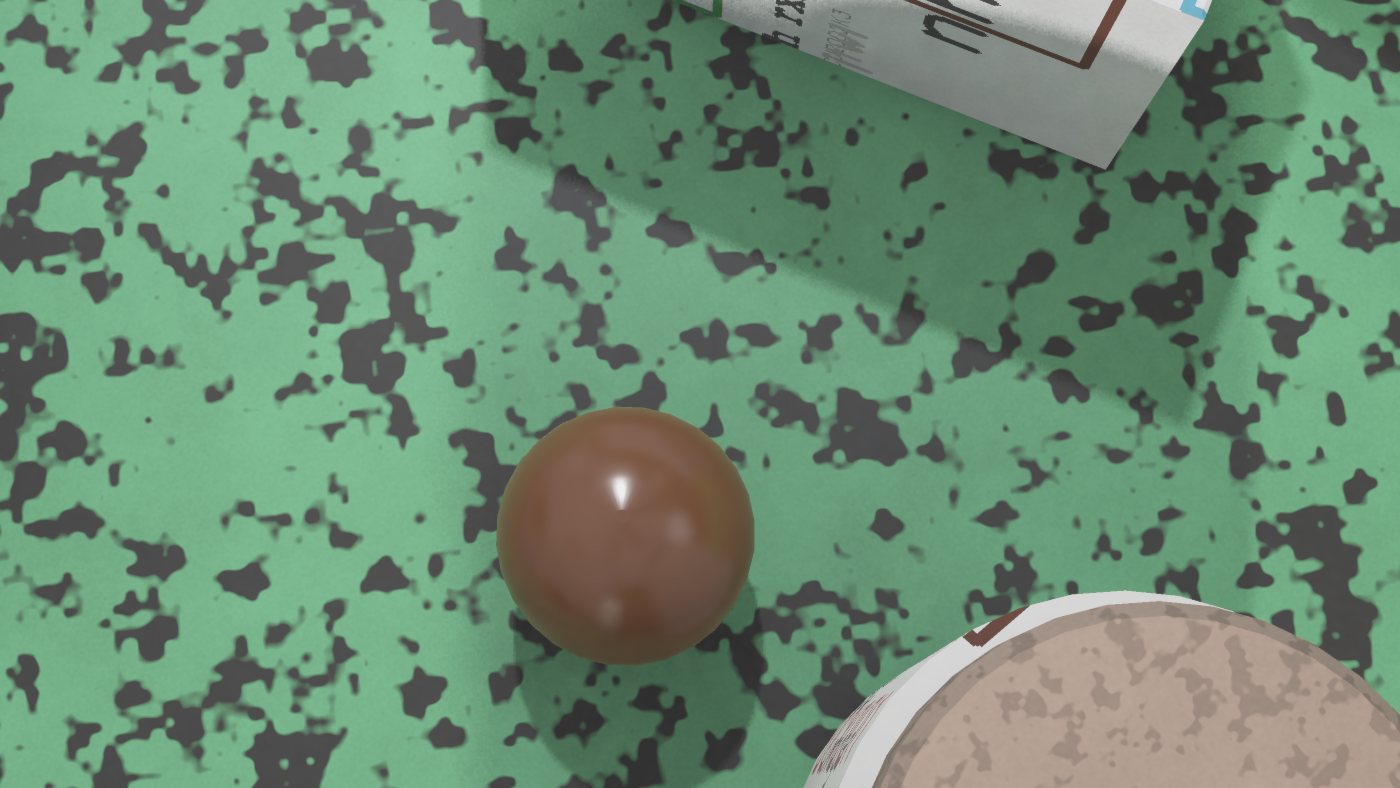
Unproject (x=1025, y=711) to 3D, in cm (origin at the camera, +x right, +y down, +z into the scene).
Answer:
(3.9, 3.8, 22.9)

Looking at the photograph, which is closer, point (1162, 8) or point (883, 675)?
point (1162, 8)

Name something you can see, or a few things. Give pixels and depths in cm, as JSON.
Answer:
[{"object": "ball", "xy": [625, 536], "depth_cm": 29.7}]

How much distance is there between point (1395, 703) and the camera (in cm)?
33.5

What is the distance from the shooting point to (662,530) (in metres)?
0.298

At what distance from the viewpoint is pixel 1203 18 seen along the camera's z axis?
11.30 inches

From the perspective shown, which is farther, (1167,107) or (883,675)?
(1167,107)

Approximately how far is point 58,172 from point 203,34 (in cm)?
3.7

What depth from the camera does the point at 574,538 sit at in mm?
299

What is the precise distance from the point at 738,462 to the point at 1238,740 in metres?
0.132

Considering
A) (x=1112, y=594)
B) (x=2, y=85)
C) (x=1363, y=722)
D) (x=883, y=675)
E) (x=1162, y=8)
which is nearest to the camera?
(x=1363, y=722)

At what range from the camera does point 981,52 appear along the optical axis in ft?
1.078

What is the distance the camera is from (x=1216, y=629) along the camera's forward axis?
0.757 ft

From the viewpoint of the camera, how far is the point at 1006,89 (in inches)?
13.33

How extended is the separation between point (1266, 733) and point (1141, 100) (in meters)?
0.129

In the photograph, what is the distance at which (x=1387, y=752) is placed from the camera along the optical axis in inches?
8.97

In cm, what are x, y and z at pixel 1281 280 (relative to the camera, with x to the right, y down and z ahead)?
(10.6, -2.1, 35.1)

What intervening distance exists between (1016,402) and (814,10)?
0.079 m
